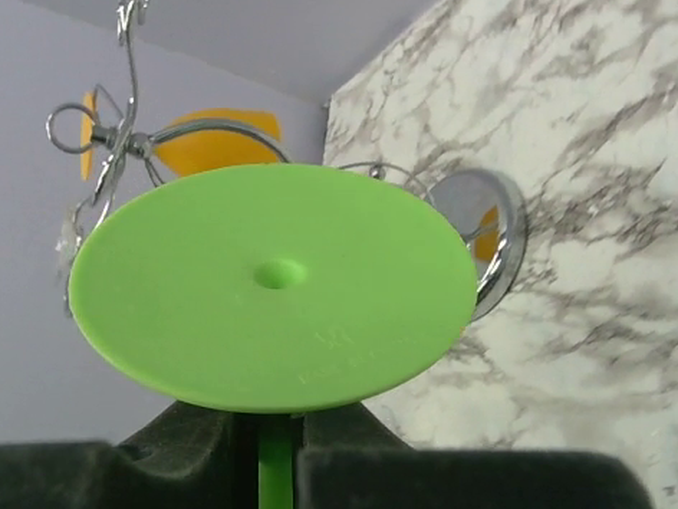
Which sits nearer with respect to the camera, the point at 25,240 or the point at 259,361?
the point at 259,361

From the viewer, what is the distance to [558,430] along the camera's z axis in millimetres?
409

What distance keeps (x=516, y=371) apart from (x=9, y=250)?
60.0 cm

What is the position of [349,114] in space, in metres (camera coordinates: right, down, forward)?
(0.015, -0.202, 0.825)

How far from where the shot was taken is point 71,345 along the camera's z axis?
687mm

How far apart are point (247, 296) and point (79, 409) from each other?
68.9 centimetres

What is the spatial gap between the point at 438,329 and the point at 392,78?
69.3 cm

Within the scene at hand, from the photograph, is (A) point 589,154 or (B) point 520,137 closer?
(A) point 589,154

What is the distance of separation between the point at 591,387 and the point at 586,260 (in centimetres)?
9.2

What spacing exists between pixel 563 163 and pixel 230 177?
0.40 metres

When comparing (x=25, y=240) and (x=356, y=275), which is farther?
(x=25, y=240)

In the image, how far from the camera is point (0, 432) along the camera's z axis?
631 mm

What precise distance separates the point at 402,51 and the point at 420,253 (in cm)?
68.2

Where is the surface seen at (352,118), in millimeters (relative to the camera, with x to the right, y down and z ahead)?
(18, -193, 811)

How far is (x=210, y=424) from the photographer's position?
0.08 m

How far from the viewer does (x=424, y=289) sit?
3.85 inches

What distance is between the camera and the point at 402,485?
0.03 metres

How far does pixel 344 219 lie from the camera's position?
11.4 cm

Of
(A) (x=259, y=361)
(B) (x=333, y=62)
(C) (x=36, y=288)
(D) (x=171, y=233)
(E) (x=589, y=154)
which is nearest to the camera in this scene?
(A) (x=259, y=361)

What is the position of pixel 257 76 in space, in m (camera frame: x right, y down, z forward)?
(-0.128, -0.279, 0.887)

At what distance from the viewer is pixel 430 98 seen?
654 mm

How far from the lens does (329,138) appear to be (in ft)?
2.84

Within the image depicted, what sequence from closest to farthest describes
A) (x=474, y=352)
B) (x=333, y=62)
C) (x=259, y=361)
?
(x=259, y=361) < (x=474, y=352) < (x=333, y=62)
